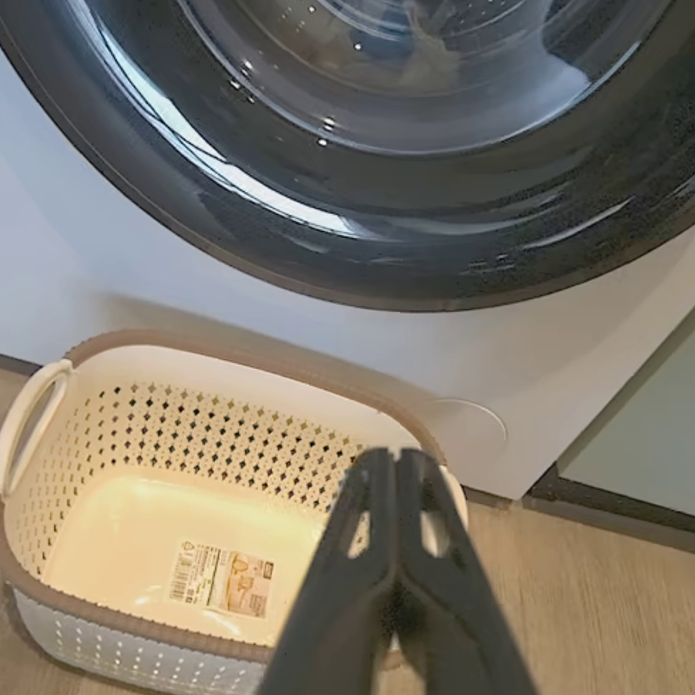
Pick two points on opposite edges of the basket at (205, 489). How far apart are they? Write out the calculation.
Actual size ~ 24.5 cm
Endpoints: (145, 687), (246, 357)
Size in pixels = sqrt((246 - 145)**2 + (687 - 357)**2) = 345 px
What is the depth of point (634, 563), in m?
0.764
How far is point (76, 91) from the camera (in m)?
0.409
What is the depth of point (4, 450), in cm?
41.8
